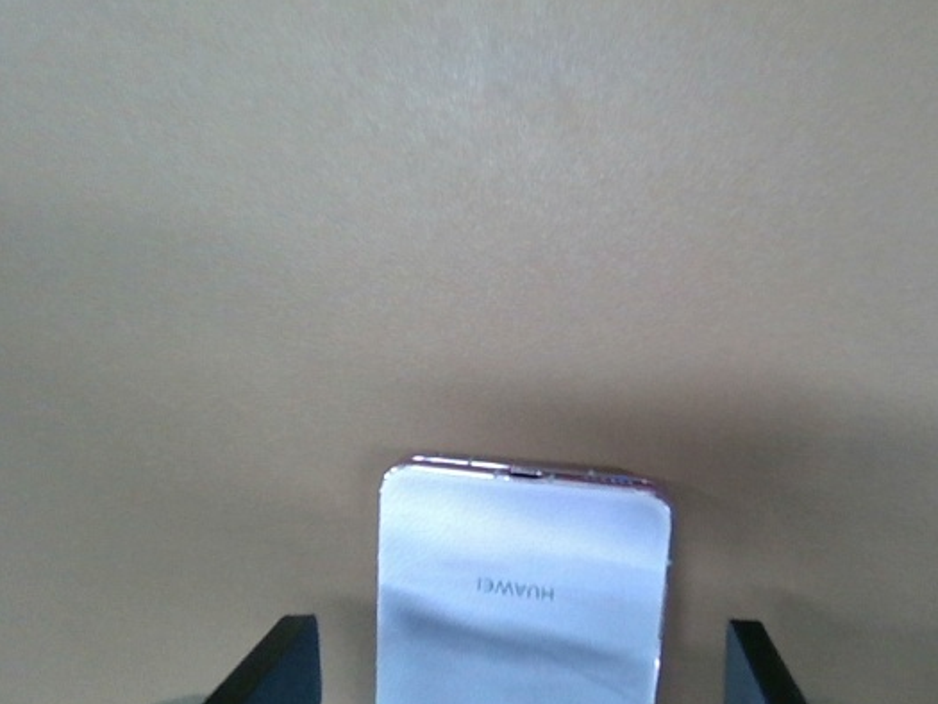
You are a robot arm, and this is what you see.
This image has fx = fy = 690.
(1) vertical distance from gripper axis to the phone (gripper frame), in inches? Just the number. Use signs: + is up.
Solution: 0.5
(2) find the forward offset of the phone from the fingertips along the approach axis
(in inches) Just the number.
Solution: 0.4
